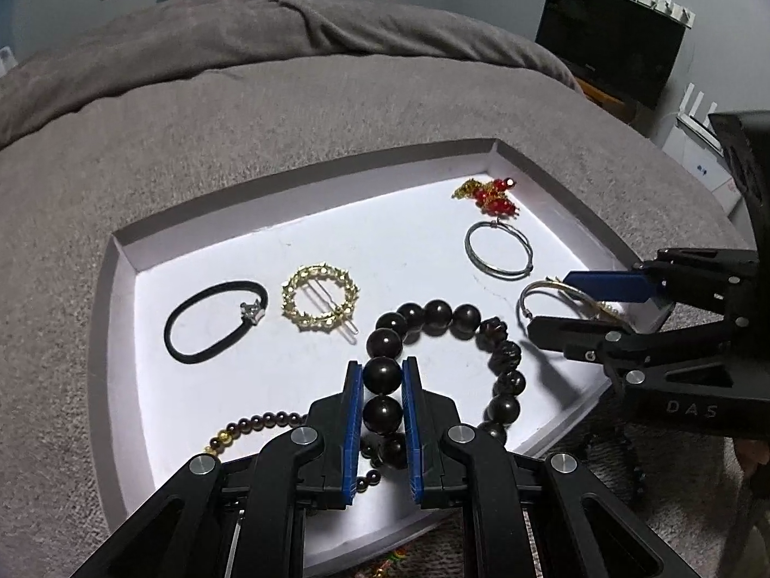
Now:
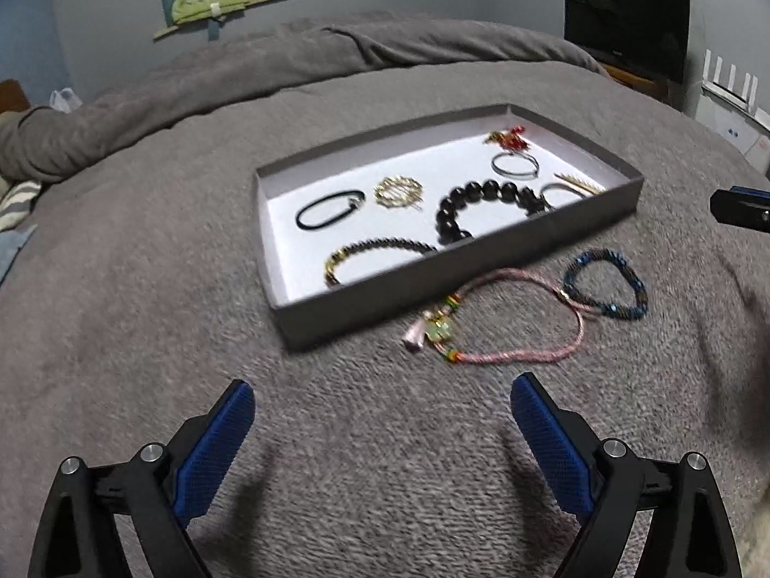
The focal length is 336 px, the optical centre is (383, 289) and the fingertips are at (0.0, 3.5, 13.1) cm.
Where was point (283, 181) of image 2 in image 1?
[154, 248]
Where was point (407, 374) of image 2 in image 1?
out of view
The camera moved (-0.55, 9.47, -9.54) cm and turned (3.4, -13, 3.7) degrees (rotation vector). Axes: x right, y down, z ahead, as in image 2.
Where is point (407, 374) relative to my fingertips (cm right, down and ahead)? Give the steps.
Match in image 1: out of view, so can't triangulate
Depth by eye ~ 15.8 cm
Right of the camera = (x - centre x) * depth / focal length = (407 - 383) * 15.8 / 336 = 1.1 cm
Down from the camera = (y - centre y) * depth / focal length = (374 - 289) * 15.8 / 336 = 4.0 cm
From the fingertips = (right, down, depth) - fingertips = (1.1, 4.0, 15.8) - (0.0, 3.5, 13.1) = (1.1, 0.5, 2.7) cm
Would the fingertips close on that exact spot? no
